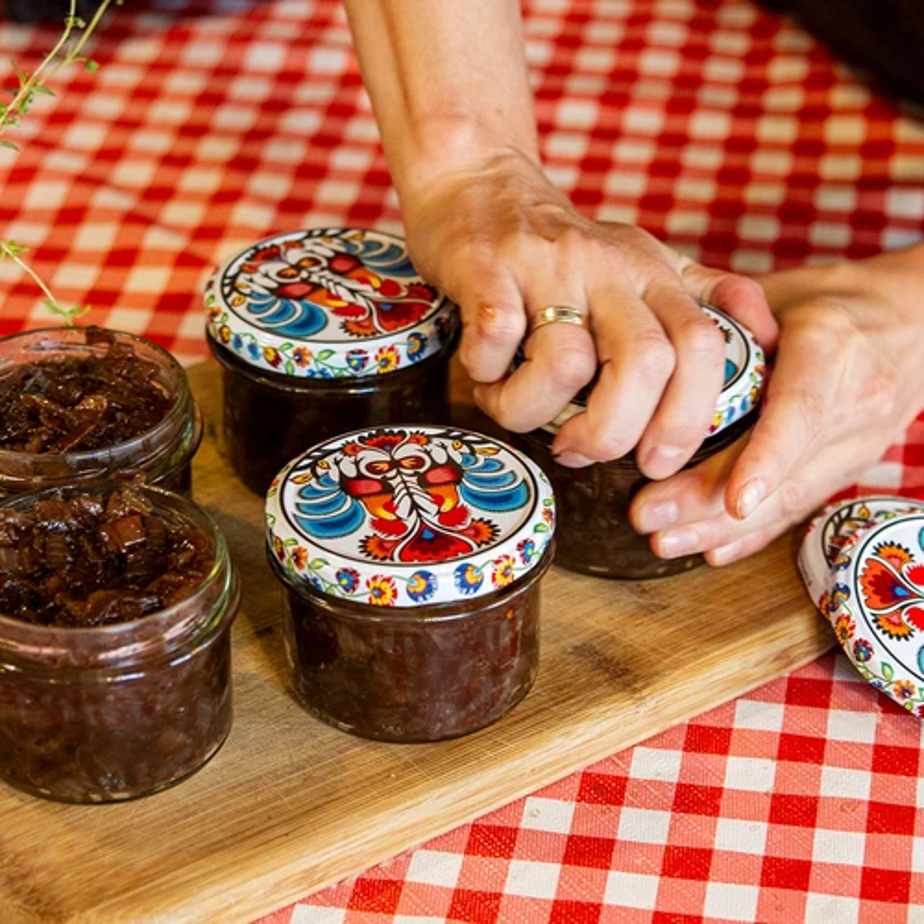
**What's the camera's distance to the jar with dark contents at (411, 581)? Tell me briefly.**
That's 674mm.

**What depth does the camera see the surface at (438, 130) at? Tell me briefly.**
Approximately 824mm.

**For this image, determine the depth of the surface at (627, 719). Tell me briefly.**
Depth: 725mm.

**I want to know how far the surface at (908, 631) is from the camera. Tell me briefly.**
The depth is 731mm.

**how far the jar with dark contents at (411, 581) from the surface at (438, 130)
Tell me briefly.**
approx 210mm

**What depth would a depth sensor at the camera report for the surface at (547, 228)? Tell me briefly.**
Somewhere near 777mm.

